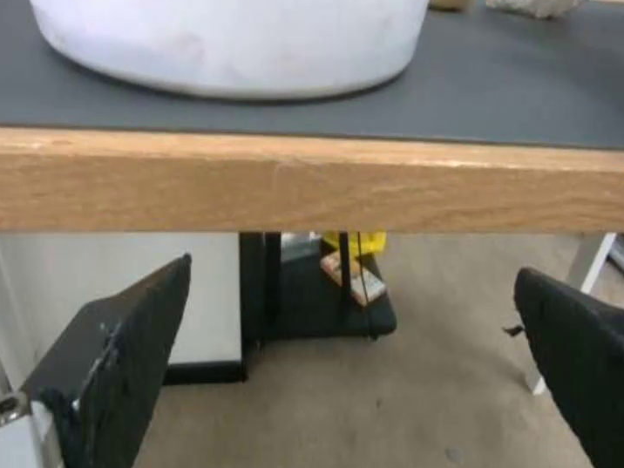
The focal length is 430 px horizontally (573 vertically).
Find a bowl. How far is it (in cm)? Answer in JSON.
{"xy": [232, 19], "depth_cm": 14.1}
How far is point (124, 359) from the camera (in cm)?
8.9
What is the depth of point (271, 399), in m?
1.048
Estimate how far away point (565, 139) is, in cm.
17.1
